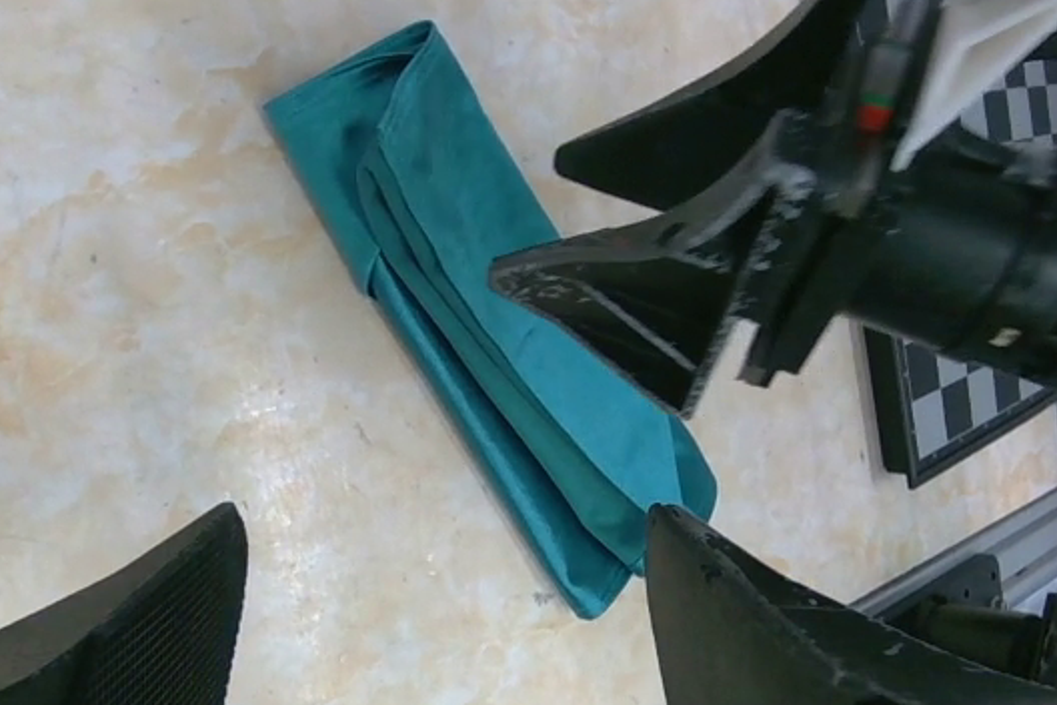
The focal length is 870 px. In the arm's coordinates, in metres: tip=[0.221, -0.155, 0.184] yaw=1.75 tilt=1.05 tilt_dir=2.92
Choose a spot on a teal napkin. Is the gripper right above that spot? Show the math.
Teal napkin: pixel (417, 189)
Going straight down, the gripper lands at: (161, 496)
Offset right in the image ≈ 0.078 m
Offset up in the image ≈ 0.111 m
Image right, in the arm's axes = (cos(yaw), sin(yaw)) = (cos(1.75), sin(1.75)) = (-0.178, 0.984)
Image up, in the arm's axes = (-sin(yaw), cos(yaw)) = (-0.984, -0.178)
Move = offset right × image right + offset up × image up = 0.078 × (-0.178, 0.984) + 0.111 × (-0.984, -0.178) = (-0.123, 0.057) m
Goal = tip + move = (0.221, -0.155) + (-0.123, 0.057) = (0.098, -0.098) m
Length of the move = √((-0.123)² + 0.057²) = 0.136 m
Lined up (within 0.02 m)? 0.136 ≥ 0.02, so no
